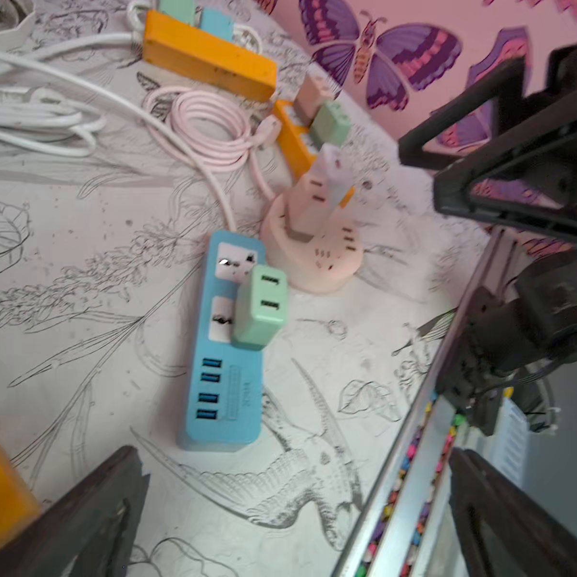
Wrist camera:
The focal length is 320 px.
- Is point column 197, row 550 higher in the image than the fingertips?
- no
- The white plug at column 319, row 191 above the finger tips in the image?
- yes
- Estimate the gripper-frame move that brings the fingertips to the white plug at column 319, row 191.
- right 0.017m, then up 0.027m, then forward 0.225m
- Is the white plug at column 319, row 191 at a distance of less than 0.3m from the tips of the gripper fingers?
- yes
